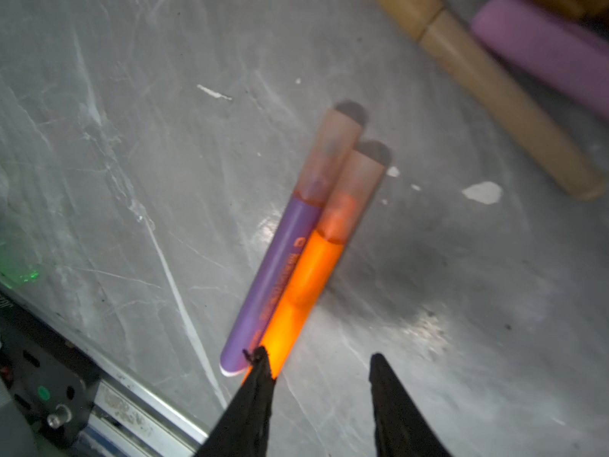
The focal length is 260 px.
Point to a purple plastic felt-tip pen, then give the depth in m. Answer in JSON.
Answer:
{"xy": [272, 277], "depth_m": 0.119}

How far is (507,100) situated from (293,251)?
0.09 metres

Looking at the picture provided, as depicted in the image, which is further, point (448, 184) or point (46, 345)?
point (46, 345)

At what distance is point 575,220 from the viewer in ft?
0.30

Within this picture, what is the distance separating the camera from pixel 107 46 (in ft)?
0.43

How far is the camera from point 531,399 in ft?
0.36

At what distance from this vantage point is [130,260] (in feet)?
0.52

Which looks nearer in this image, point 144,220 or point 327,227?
point 327,227

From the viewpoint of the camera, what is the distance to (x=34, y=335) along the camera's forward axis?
7.21 inches

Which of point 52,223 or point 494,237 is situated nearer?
point 494,237

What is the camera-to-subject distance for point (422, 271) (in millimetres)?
111

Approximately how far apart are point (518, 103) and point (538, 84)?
0.01 metres

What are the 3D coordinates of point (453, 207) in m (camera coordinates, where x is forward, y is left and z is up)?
(0.102, -0.061, 0.008)

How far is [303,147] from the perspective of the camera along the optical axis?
0.11m

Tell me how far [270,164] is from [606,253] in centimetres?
13.8

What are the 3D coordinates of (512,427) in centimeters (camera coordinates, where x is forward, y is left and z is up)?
(11.5, -9.5, -8.6)

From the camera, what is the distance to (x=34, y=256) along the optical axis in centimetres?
18.0

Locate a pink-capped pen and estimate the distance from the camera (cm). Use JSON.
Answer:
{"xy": [561, 59], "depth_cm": 7.6}

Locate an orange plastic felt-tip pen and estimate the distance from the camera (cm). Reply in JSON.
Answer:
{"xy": [306, 277], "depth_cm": 11.3}

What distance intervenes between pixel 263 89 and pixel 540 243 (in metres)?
0.13
